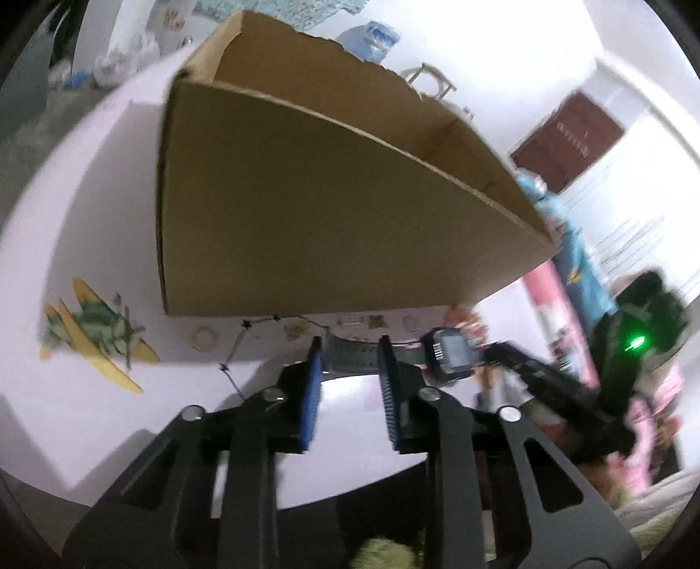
foreground pick, point [269, 234] vs point [256, 58] - point [269, 234]
measured depth of point [456, 350] - 190mm
depth reading for point [466, 357] - 182mm
